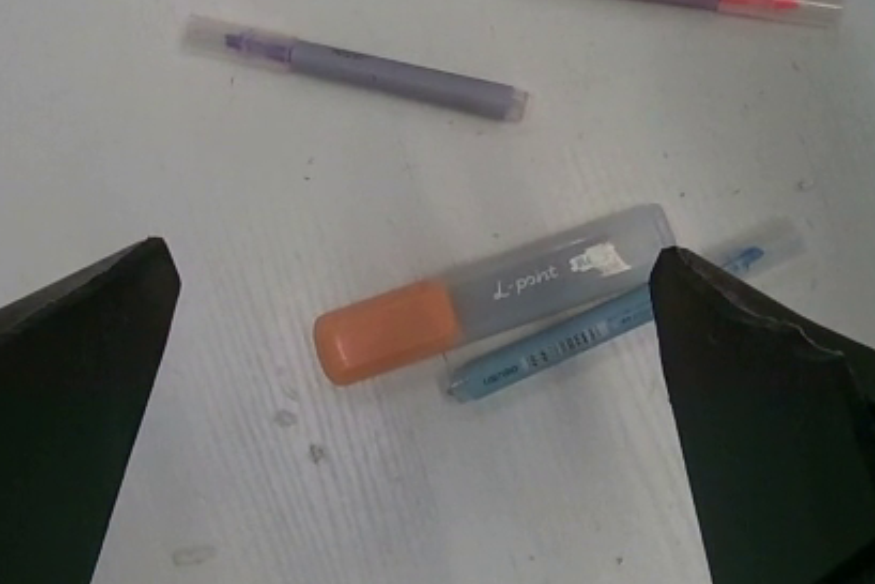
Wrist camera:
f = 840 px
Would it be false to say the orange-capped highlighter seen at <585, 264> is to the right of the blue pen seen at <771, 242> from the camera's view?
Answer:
yes
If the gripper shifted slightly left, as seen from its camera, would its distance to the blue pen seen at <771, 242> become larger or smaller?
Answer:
larger
